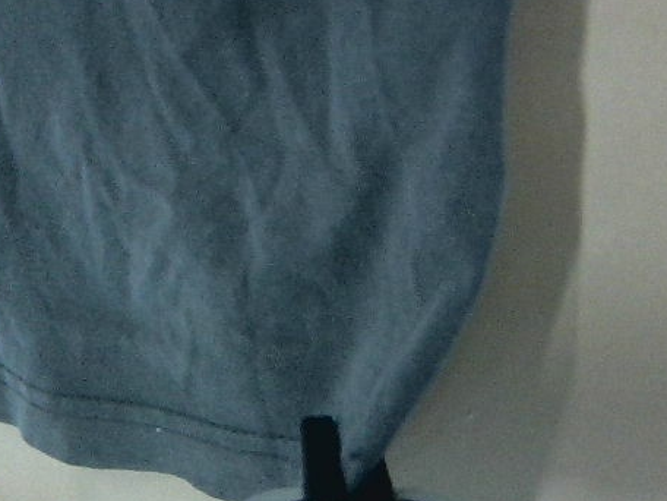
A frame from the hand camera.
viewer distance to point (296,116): 14.5 cm
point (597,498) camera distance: 15.3 cm
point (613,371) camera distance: 14.2 cm
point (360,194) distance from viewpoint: 14.5 cm
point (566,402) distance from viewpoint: 14.7 cm
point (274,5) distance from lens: 13.9 cm
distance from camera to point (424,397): 15.8 cm
